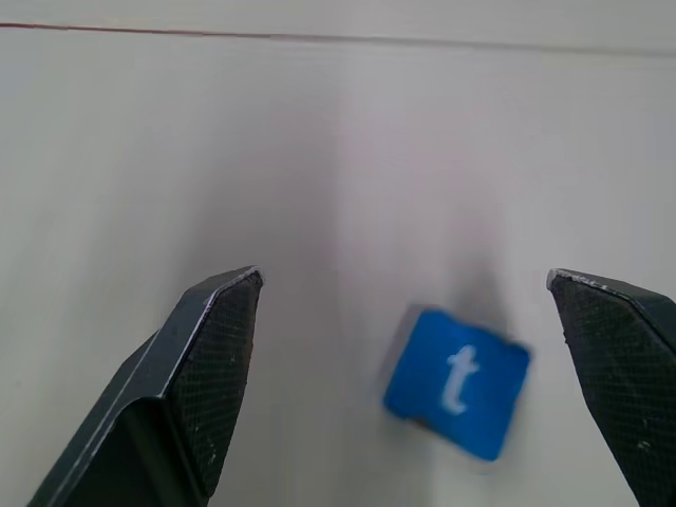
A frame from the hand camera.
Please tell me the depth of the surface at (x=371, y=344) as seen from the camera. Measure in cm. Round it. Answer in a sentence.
The depth of the surface at (x=371, y=344) is 11 centimeters.
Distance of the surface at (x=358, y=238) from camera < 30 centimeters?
yes
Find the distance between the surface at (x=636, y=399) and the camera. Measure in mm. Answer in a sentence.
From where the picture was taken, the surface at (x=636, y=399) is about 70 millimeters away.
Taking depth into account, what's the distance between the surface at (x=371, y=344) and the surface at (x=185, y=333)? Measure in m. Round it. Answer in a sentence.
The actual distance between the surface at (x=371, y=344) and the surface at (x=185, y=333) is close to 0.06 meters.
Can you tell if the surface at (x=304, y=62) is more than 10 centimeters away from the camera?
yes
